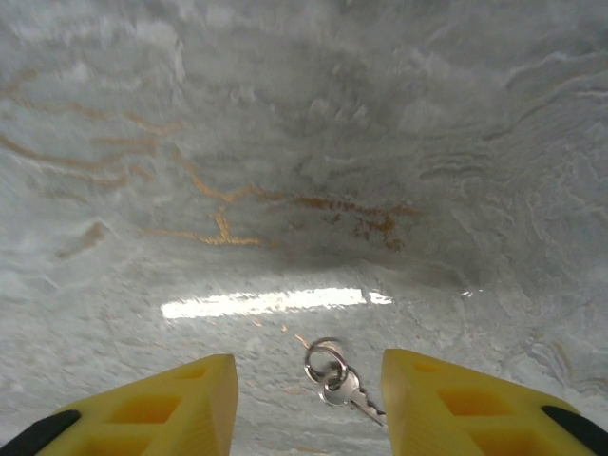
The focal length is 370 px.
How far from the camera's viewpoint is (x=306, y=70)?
0.338ft

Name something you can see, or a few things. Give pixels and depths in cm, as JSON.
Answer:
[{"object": "key", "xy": [359, 394], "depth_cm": 13.2}]

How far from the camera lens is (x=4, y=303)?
5.60 inches

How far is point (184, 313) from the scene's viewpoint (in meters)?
0.13

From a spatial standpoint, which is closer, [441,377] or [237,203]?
[441,377]

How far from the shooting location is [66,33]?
0.11 meters

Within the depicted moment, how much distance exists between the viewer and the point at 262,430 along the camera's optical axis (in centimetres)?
14.3

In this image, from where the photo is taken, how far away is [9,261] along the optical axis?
0.14 meters

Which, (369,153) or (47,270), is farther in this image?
(47,270)

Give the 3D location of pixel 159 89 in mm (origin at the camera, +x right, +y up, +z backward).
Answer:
(-44, 41, -110)

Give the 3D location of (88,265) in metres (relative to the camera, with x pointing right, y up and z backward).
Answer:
(-0.077, -0.013, -0.132)

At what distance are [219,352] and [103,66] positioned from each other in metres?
0.10

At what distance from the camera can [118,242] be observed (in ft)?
0.42

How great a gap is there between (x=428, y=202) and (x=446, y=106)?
2.7cm

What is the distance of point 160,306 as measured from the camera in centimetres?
13.3

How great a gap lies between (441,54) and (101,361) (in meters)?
0.16

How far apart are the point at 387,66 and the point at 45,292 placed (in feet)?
0.47

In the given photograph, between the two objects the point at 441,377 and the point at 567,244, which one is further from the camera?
the point at 567,244
